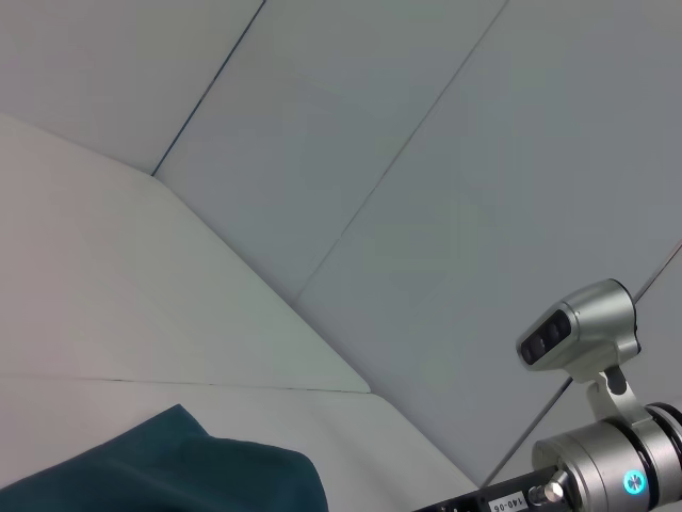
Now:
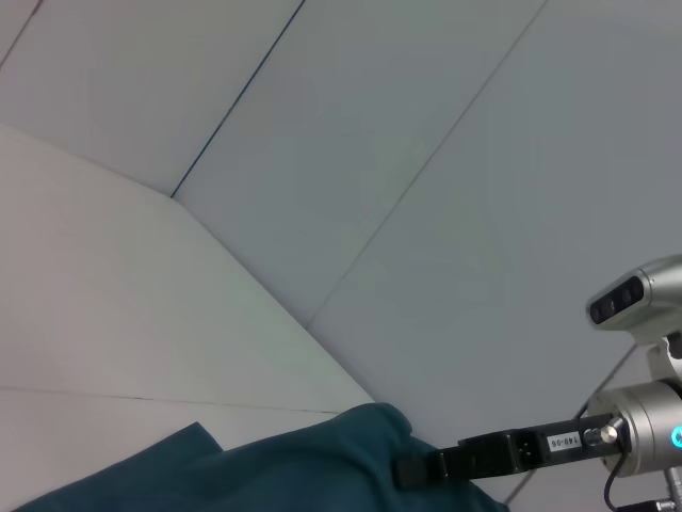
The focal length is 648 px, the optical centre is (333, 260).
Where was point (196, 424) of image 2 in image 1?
[178, 406]
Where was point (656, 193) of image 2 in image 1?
[641, 164]
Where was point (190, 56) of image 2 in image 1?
[166, 29]
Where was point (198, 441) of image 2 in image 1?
[181, 423]
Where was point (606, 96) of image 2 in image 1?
[591, 66]
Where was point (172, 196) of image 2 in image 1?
[152, 174]
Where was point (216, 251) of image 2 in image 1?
[199, 230]
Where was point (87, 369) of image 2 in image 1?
[64, 352]
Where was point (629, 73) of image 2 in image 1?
[613, 41]
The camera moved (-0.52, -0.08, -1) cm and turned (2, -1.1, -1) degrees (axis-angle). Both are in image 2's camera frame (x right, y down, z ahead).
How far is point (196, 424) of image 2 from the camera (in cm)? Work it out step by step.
Match in image 1: (178, 406)
Lens distortion: small
With the camera's turn undone = (178, 406) rotated by (-2, 1.1, 1) degrees = (187, 427)
Parallax in x = 187 - 196 = -9 px, too small to triangulate
Estimated depth ≈ 51.8 cm
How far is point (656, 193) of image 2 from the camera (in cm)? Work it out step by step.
Match in image 1: (641, 164)
Lens distortion: small
With the camera's turn undone = (641, 164) rotated by (-2, 1.1, 1) degrees = (656, 192)
Parallax in y = 192 - 193 = -1 px, too small to triangulate
Estimated depth ≈ 78.3 cm
